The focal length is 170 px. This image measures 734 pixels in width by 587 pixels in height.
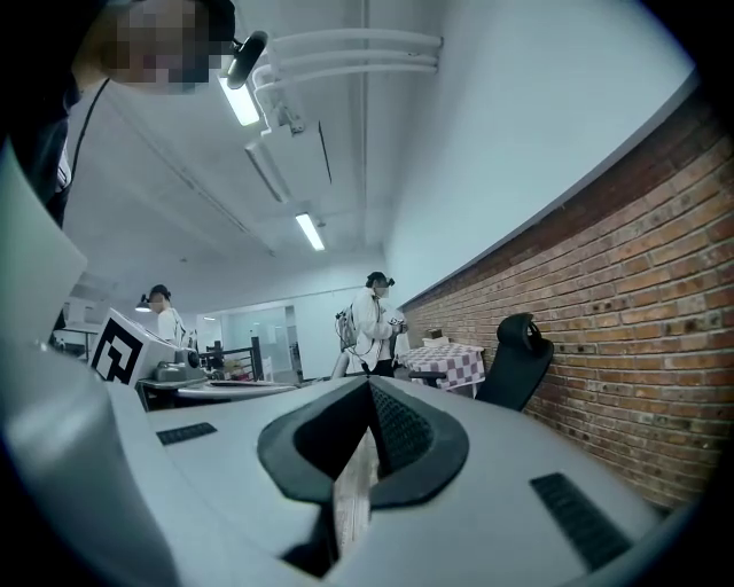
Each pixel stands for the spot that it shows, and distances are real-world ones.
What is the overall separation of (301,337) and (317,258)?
80.03 inches

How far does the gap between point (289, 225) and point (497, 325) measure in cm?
371.8

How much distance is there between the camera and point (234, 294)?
13.244 feet

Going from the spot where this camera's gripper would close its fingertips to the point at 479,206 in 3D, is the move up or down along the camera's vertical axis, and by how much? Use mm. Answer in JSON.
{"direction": "up", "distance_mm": 569}

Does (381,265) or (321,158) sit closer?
(321,158)

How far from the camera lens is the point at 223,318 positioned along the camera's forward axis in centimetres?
404.1

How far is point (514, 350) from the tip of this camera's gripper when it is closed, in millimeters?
1012

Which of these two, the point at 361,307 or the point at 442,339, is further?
the point at 442,339

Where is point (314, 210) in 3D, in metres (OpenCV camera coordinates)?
(-0.985, -1.456, 2.887)

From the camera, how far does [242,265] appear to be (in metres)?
4.139

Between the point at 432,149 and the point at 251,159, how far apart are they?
1747mm

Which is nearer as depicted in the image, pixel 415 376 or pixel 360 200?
pixel 415 376

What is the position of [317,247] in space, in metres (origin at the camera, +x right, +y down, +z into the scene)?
(-1.096, -0.921, 3.487)

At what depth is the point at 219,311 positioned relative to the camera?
12.868ft

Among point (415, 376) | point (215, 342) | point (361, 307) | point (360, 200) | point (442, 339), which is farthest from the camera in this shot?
point (215, 342)

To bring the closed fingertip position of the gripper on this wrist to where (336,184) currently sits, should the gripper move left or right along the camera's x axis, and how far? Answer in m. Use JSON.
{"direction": "left", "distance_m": 0.490}

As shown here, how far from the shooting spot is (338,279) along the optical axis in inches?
168.20

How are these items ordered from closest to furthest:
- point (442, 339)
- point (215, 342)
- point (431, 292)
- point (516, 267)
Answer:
1. point (516, 267)
2. point (442, 339)
3. point (431, 292)
4. point (215, 342)

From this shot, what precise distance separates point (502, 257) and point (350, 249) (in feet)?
12.590

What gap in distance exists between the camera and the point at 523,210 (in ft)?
1.997

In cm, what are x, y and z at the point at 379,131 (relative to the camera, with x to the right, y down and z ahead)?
(10.9, -181.6, 155.4)

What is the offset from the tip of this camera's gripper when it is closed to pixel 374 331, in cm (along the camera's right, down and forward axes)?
(4.9, 29.4, 133.4)

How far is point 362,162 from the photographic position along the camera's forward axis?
199.2 cm

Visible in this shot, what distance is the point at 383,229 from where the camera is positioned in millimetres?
3720

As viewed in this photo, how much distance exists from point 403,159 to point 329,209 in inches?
61.96

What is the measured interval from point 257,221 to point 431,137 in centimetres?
325.1

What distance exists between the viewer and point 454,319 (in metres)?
1.718
